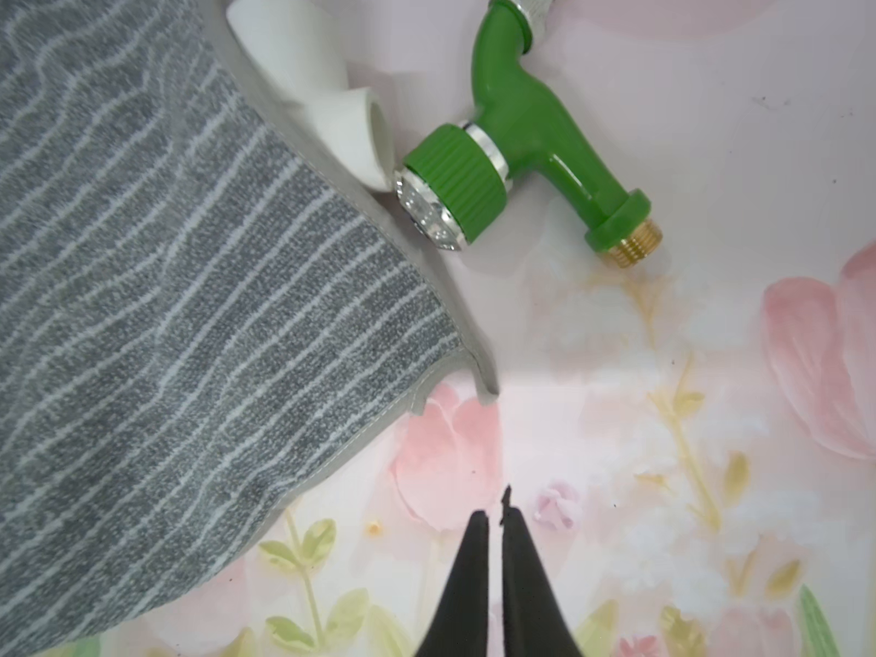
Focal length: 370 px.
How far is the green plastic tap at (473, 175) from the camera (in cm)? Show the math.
Real size ≈ 7.2 cm
Edge pixels: (406, 209), (576, 125)
Apparent size = √((576 - 406)² + (209 - 125)²) = 190 px
Distance = focal length × real size / apparent size = 370 × 7.2 / 190 = 14.0 cm
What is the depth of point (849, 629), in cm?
18.8
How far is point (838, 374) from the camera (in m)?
0.17
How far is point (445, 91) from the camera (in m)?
0.16
